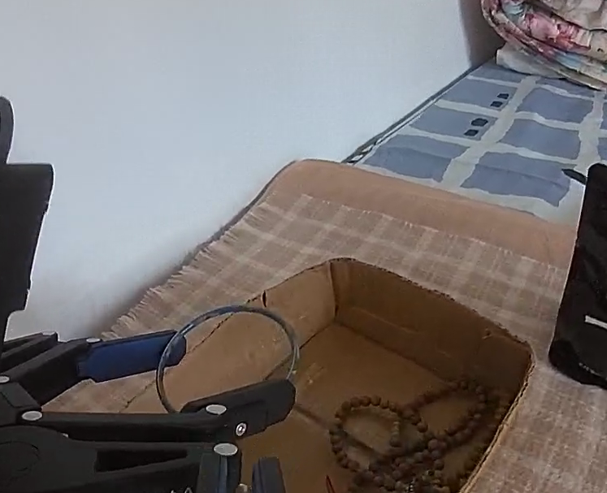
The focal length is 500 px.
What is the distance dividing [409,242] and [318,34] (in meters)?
0.300

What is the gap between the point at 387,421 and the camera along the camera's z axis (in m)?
0.301

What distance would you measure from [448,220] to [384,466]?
0.280 m

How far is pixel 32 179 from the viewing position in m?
0.112

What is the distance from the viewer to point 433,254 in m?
0.446

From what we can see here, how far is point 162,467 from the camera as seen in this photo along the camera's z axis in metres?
0.122

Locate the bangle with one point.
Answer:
(226, 355)

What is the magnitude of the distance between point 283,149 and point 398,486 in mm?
421

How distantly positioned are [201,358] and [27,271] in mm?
196

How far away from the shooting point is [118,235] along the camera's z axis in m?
0.429

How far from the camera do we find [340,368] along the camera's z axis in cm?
34.2

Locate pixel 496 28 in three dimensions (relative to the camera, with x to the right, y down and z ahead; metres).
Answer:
(0.407, -0.462, 0.917)

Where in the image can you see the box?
(442,349)

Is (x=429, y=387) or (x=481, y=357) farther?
(x=429, y=387)

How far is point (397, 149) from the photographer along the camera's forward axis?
67.1cm

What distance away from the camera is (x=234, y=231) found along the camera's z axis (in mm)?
511

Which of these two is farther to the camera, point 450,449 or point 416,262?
point 416,262

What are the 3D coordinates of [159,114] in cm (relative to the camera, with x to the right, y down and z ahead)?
(-12.6, -12.4, 43.5)

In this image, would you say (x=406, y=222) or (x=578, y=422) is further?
(x=406, y=222)
